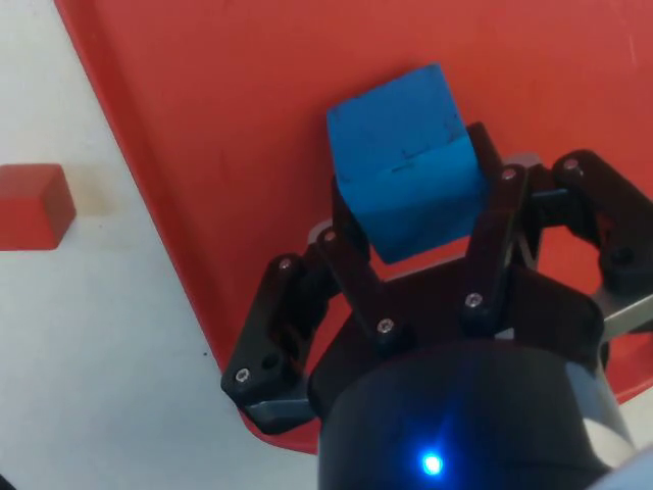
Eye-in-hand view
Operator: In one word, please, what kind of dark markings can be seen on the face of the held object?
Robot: Scuffs
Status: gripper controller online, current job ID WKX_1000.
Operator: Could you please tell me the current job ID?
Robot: WKX_1000
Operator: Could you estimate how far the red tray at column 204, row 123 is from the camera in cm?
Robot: roughly 28.1 cm
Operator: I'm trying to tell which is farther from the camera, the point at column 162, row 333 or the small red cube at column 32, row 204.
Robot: the point at column 162, row 333
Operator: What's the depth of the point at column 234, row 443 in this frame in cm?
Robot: roughly 41.5 cm
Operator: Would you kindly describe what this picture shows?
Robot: A black robotic gripper holds a blue block over a red tray, with a red block lying on the pale surface to the left.
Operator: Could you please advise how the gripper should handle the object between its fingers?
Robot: Keep a firm, even grip on its opposite sides and lower it gently before letting go.
